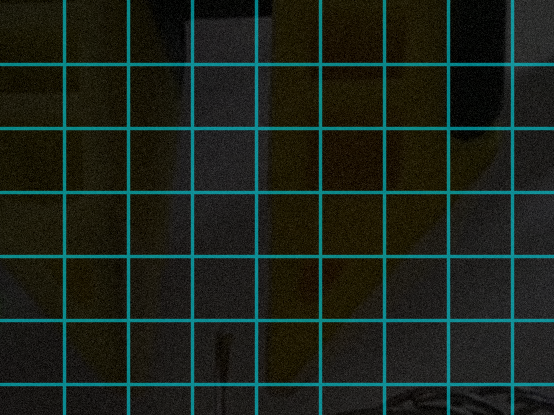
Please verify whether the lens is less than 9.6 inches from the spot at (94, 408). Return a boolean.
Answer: false
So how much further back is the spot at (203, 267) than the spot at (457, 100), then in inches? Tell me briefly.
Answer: It's 13.5 inches deeper.
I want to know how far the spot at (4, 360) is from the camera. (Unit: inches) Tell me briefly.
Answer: It's 17.1 inches away.
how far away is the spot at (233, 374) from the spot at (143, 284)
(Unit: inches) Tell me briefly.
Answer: roughly 10.9 inches
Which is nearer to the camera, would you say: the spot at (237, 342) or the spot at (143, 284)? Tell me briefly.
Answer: Going with the spot at (143, 284).
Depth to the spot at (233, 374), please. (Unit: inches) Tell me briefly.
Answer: Roughly 14.7 inches.
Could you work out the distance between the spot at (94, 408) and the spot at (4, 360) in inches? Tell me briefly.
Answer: Roughly 3.1 inches.
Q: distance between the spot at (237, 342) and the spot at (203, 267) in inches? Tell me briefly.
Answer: That's roughly 2.4 inches.
